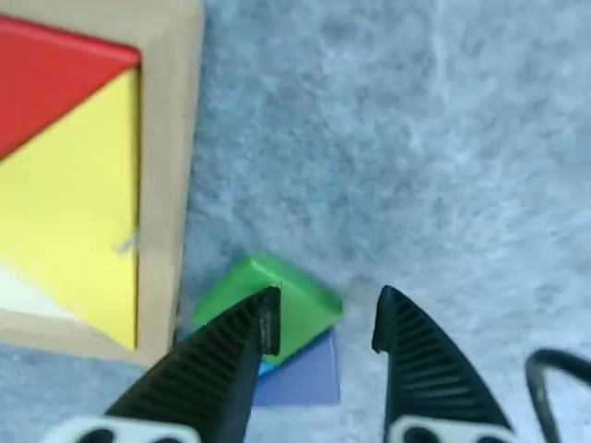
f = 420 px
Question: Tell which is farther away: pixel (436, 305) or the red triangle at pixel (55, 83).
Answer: Pixel (436, 305)

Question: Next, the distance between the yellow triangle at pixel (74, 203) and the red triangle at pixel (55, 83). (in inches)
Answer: 1.2 inches

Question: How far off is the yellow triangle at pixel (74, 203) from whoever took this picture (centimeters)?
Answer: 10.2 centimeters

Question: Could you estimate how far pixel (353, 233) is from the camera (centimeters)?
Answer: 11.7 centimeters

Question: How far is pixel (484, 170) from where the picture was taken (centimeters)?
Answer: 10.4 centimeters

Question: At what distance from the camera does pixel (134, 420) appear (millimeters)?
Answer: 75 millimeters

